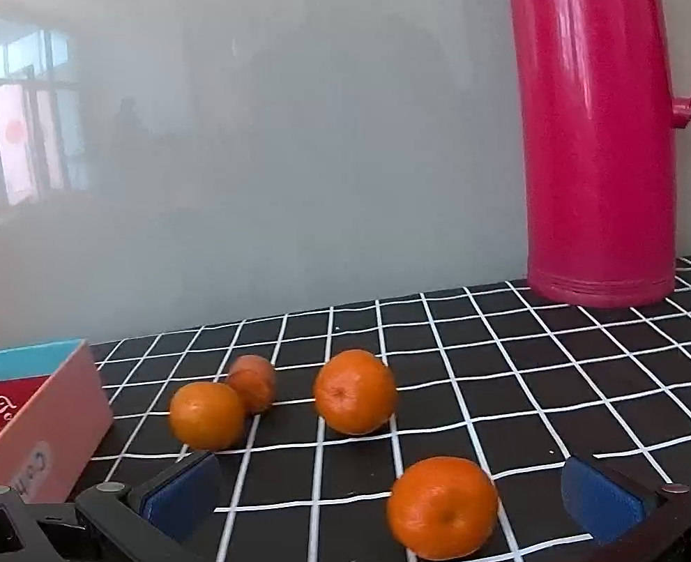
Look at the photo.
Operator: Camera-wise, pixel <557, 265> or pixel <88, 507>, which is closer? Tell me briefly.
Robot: pixel <88, 507>
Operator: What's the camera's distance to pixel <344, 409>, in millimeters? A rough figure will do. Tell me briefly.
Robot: Estimated at 249 mm.
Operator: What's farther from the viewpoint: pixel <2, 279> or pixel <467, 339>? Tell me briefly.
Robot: That would be pixel <2, 279>.
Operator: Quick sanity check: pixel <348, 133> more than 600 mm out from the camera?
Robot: no
